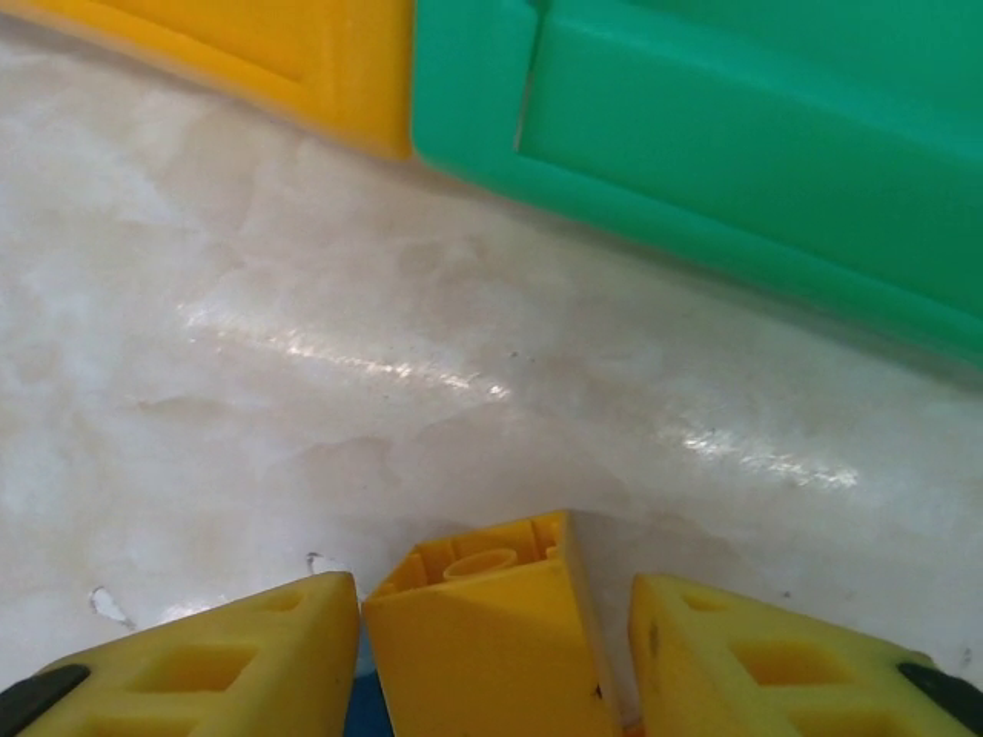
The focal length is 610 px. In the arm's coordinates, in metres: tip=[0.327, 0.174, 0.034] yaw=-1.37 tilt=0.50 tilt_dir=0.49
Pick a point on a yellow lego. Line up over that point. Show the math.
Yellow lego: pixel (483, 628)
Where the gripper would land: (495, 603)
Offset right in the image ≈ -0.001 m
Offset up in the image ≈ -0.001 m
Image right, in the arm's axes = (cos(yaw), sin(yaw)) = (cos(-1.37), sin(-1.37)) = (0.199, -0.980)
Image up, in the arm's axes = (-sin(yaw), cos(yaw)) = (0.980, 0.199)
Move = offset right · image right + offset up · image up = -0.001 · (0.199, -0.980) + (-0.001) · (0.980, 0.199) = (-0.001, 0.001) m
Goal = tip + move = (0.327, 0.174) + (-0.001, 0.001) = (0.326, 0.175) m
Length of the move = √((-0.001)² + 0.001²) = 0.001 m
Already lined up (within 0.02 m)? 0.001 < 0.02, so yes
